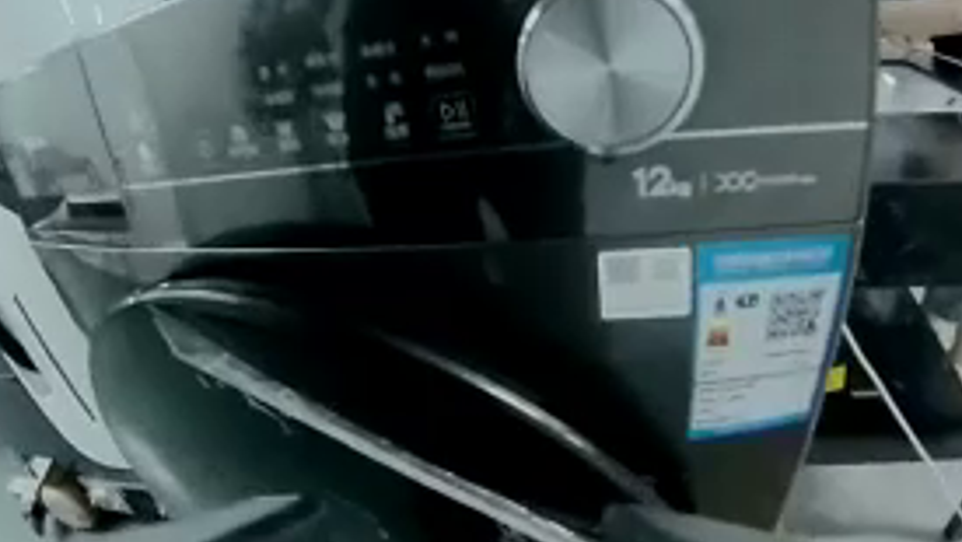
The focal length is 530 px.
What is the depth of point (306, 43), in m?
0.213
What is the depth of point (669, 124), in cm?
17.9
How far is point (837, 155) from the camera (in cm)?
18.0
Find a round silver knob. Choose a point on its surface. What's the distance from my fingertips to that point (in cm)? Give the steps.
Where the fingertips would meet: at (435, 498), depth ≈ 10.7 cm
Round silver knob: at (610, 64), depth ≈ 17.3 cm
Forward = object depth - fingertip depth = 17.3 - 10.7 = 6.6 cm
Right of the fingertips ≈ 5.6 cm
Down from the fingertips ≈ -11.7 cm
Total distance = sqrt(forward^2 + right^2 + down^2) = sqrt(6.6^2 + 5.6^2 + (-11.7)^2) = 14.6 cm
